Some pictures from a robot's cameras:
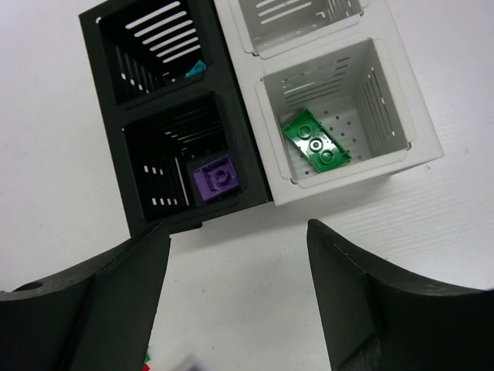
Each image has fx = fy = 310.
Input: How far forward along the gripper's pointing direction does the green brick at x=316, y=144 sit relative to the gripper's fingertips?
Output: Looks like 14 cm.
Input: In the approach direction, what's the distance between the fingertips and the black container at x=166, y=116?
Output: Something like 11 cm.
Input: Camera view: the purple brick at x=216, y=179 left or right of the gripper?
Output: I'd say left.
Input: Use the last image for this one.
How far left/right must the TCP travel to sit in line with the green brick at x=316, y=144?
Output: 7 cm to the right, approximately.
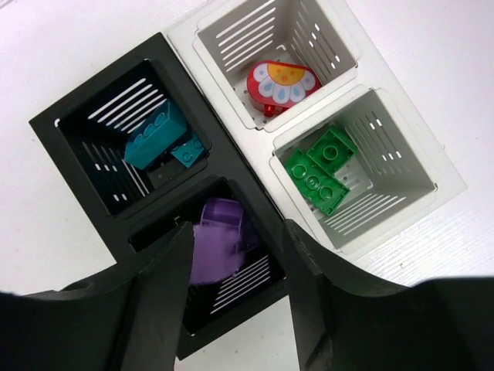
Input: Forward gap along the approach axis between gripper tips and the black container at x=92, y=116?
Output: 10 cm from the fingertips.
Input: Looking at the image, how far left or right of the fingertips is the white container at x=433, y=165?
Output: Approximately 12 cm to the right.
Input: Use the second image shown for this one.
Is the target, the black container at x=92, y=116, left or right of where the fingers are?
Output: left
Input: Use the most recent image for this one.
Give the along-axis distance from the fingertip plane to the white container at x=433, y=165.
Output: 5 cm.
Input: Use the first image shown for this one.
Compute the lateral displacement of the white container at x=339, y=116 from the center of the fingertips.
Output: About 9 cm to the right.
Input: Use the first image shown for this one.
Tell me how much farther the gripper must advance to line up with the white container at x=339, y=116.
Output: The white container at x=339, y=116: 16 cm.
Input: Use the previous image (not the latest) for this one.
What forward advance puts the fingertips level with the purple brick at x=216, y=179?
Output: I'd say 12 cm.
